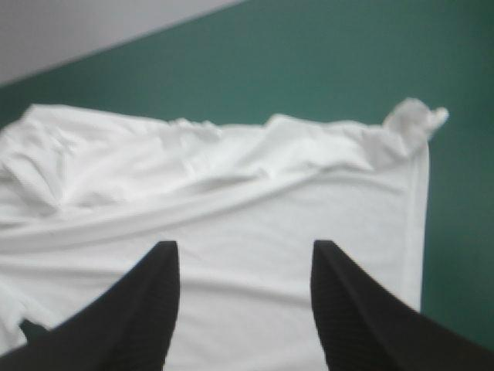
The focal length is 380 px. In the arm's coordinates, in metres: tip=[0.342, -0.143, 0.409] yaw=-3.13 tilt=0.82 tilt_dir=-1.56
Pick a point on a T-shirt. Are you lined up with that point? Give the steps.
T-shirt: pixel (231, 202)
Going straight down, the gripper lands at: (248, 330)
Error right in the image ≈ -0.016 m
Error up in the image ≈ 0.142 m
Image right, in the arm's axes = (cos(yaw), sin(yaw)) = (cos(-3.13), sin(-3.13)) = (-1.000, -0.012)
Image up, in the arm's axes = (-sin(yaw), cos(yaw)) = (0.012, -1.000)
Move = error right × image right + error up × image up = -0.016 × (-1.000, -0.012) + 0.142 × (0.012, -1.000) = (0.018, -0.142) m
Target = tip + move = (0.342, -0.143) + (0.018, -0.142) = (0.360, -0.285) m
Length of the move = √(0.018² + (-0.142)²) = 0.143 m
Lined up (within 0.02 m)? 0.143 ≥ 0.02, so no
